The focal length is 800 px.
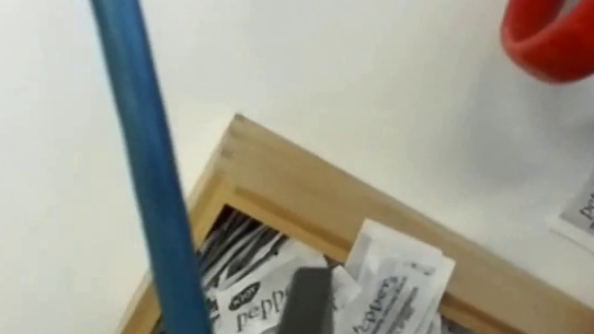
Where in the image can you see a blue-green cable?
[126,60]

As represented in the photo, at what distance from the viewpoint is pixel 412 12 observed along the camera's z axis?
0.276m

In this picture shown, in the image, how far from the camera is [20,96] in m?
0.290

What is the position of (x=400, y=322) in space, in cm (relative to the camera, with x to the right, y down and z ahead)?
(3.1, 4.7, 23.7)

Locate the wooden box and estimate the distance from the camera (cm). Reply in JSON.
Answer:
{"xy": [521, 309], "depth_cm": 26.6}

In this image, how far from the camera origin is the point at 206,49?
282 millimetres

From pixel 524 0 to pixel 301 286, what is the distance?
13.5 cm

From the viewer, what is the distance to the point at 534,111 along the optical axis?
287 millimetres

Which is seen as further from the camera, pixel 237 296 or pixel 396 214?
pixel 396 214

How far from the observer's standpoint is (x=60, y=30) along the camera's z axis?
11.08 inches

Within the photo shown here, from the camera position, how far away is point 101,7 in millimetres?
148

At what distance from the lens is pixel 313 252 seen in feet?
0.803

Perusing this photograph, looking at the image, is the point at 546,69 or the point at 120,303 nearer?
the point at 546,69

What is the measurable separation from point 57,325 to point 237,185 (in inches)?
5.09

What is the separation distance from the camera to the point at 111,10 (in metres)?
0.148

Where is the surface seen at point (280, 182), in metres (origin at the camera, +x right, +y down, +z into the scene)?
(-0.005, 0.005, 0.250)

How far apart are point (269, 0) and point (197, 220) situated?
84mm

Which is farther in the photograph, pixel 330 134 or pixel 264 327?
pixel 330 134

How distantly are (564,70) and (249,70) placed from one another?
120 mm
